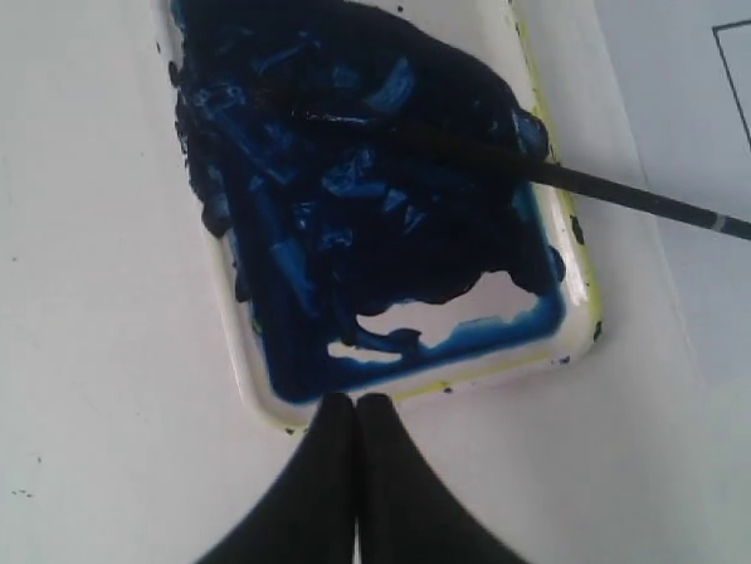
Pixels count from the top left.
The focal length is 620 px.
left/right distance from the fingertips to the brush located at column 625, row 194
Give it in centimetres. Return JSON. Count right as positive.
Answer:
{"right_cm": 14.7}
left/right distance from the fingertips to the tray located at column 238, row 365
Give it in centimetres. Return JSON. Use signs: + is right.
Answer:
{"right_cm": -5.7}
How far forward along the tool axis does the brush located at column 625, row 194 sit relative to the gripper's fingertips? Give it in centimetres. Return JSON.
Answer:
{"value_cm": 22.6}
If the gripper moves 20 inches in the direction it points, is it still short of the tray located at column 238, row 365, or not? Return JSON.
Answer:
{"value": false}
